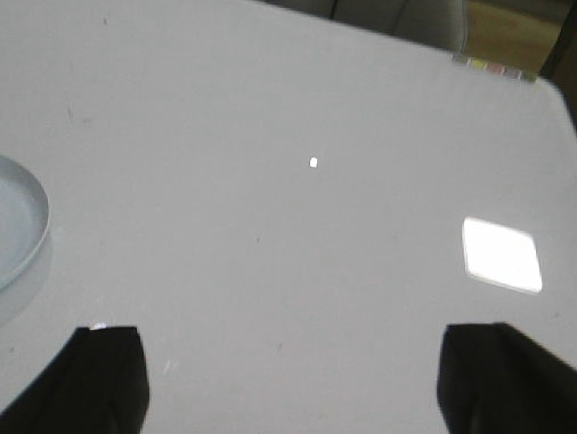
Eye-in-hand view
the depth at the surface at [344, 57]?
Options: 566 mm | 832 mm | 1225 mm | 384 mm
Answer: 832 mm
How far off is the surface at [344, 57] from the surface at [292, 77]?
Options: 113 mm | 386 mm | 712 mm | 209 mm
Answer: 113 mm
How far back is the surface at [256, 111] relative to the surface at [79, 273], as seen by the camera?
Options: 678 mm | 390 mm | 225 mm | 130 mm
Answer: 225 mm
